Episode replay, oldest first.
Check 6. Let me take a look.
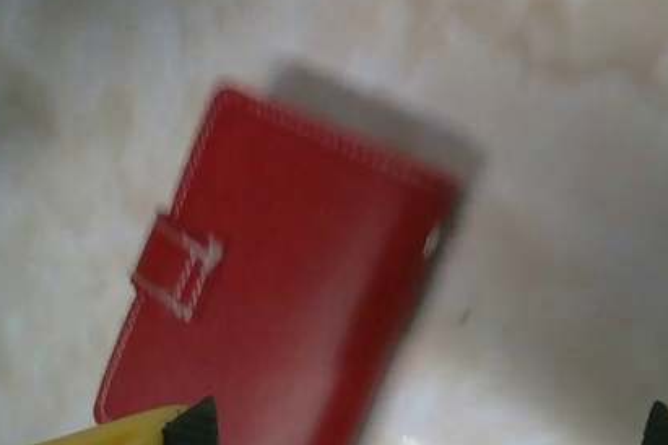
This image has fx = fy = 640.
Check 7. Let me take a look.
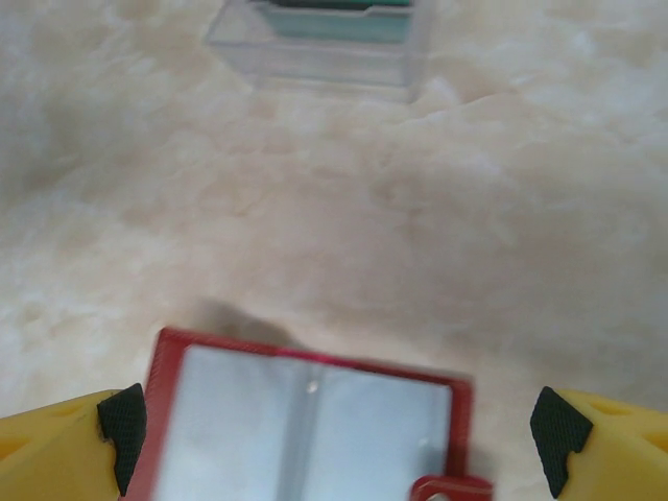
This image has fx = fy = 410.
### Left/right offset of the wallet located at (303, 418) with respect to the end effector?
left 1.6 cm

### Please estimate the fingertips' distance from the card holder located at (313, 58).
around 24.3 cm

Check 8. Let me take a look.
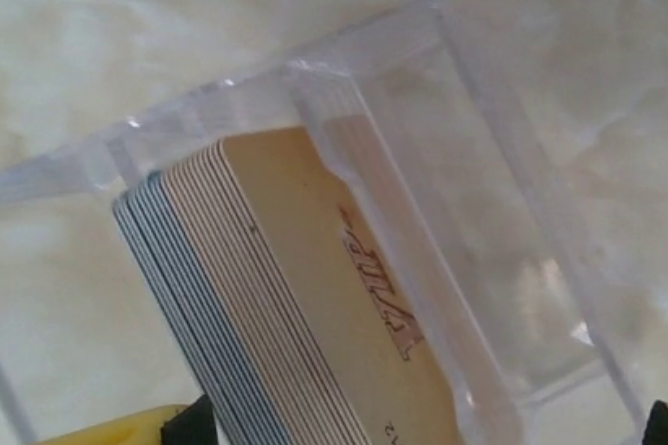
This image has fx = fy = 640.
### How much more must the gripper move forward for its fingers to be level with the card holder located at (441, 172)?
around 9.2 cm

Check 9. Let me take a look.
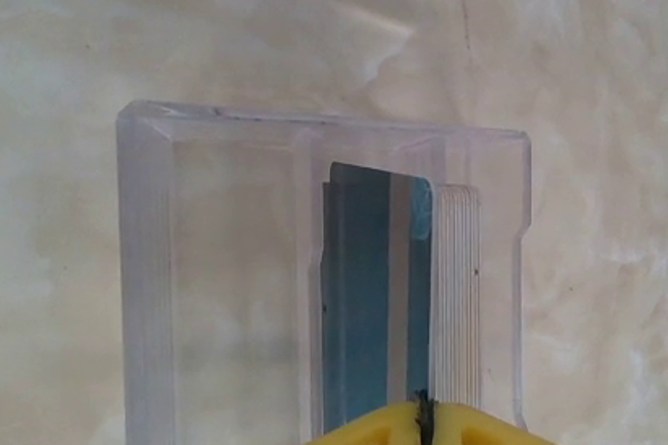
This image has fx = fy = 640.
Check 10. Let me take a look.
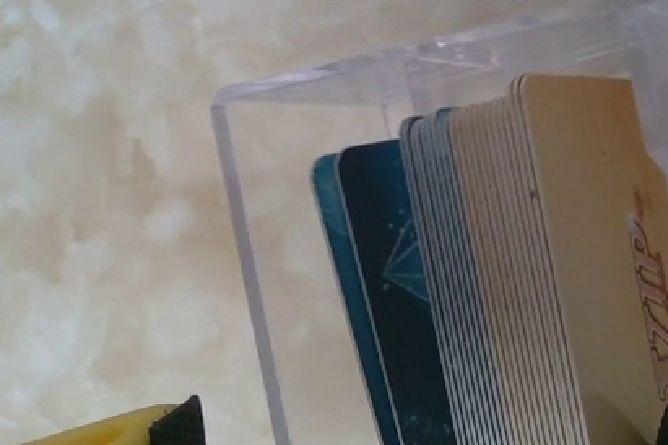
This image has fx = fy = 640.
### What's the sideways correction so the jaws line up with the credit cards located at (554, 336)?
right 1.7 cm

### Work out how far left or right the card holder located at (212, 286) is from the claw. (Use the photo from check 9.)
left 5.4 cm

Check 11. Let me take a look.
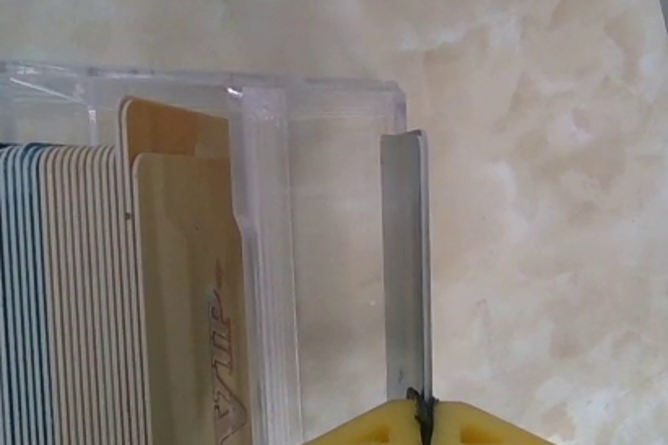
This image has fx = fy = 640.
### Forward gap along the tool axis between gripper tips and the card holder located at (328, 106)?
around 9.1 cm

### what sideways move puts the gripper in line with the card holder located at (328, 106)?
left 2.5 cm

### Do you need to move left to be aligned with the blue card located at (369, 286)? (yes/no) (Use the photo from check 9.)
yes

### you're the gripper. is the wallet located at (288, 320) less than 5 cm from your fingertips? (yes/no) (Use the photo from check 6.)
no

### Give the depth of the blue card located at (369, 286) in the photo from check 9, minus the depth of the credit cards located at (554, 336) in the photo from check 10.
9.8 cm

